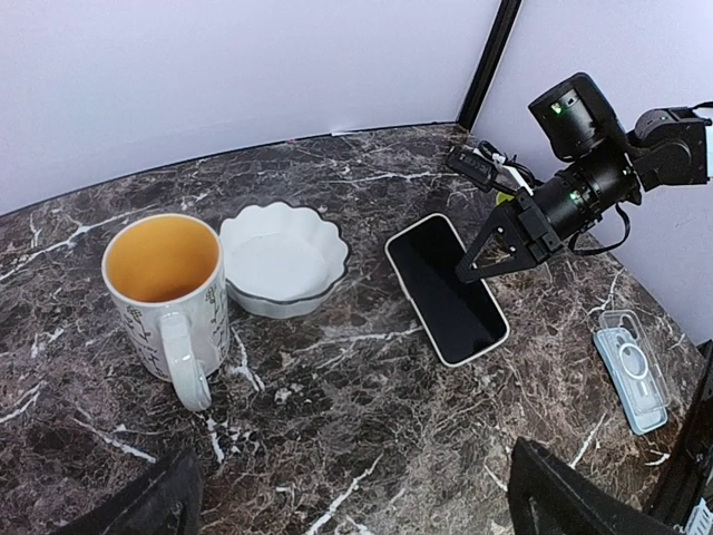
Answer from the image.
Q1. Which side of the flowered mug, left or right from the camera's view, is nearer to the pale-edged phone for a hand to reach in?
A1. right

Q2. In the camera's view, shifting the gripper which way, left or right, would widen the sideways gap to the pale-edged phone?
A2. left

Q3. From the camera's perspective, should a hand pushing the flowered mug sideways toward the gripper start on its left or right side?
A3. left

